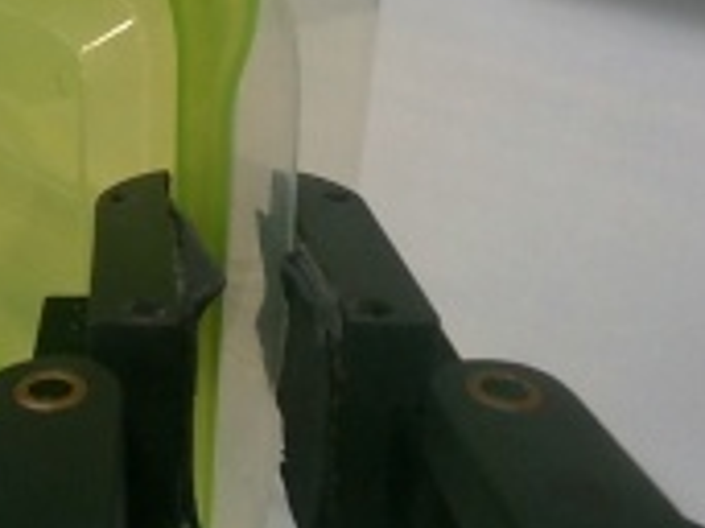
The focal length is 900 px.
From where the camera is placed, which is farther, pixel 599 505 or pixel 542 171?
pixel 542 171

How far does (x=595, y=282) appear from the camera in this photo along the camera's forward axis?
0.20 metres

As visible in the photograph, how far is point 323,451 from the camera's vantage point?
0.08 m

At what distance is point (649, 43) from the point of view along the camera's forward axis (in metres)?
0.22

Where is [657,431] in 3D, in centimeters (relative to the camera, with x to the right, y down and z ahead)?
(5.3, 2.9, 17.9)

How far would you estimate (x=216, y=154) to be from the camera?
0.09 m

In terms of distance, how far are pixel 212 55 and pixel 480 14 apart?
0.16 metres

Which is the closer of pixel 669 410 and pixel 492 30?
pixel 669 410

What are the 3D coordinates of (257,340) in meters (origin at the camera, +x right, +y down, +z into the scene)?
(-0.011, 0.008, 0.098)

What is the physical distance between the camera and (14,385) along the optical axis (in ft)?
0.22

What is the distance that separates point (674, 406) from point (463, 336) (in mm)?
39

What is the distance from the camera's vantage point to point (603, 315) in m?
0.19

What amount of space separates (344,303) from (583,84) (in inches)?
6.02

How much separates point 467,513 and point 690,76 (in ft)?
0.56

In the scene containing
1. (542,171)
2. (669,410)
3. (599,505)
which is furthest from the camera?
(542,171)

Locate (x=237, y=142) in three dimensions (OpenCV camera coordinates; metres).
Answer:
(-0.012, -0.012, 0.088)

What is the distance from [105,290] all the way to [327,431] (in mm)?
23

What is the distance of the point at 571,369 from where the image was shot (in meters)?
0.19

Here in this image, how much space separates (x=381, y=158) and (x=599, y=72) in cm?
5.2

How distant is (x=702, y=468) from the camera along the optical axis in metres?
0.17

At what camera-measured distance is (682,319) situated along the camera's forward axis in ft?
0.61

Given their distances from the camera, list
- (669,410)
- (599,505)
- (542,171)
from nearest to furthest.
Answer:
(599,505) < (669,410) < (542,171)

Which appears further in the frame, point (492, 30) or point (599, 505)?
point (492, 30)
